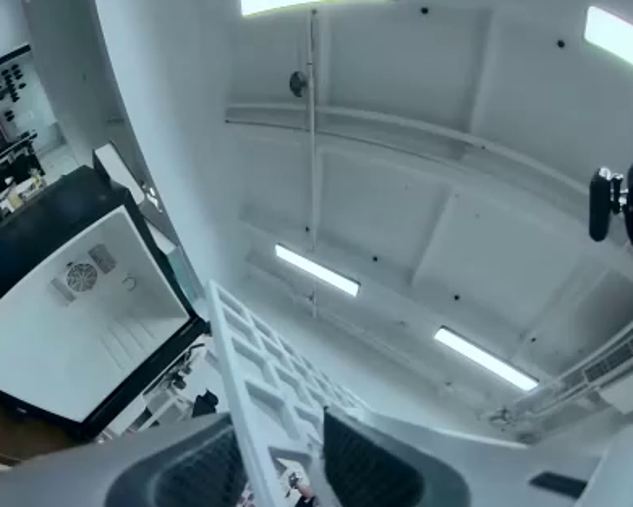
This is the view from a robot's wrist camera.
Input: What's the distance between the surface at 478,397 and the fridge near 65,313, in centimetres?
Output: 396.8 centimetres
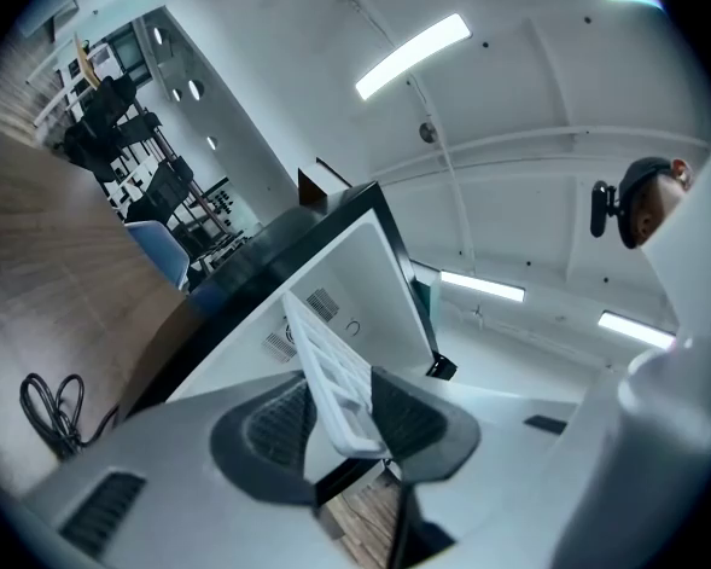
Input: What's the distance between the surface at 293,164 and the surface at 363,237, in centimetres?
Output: 270.3 centimetres
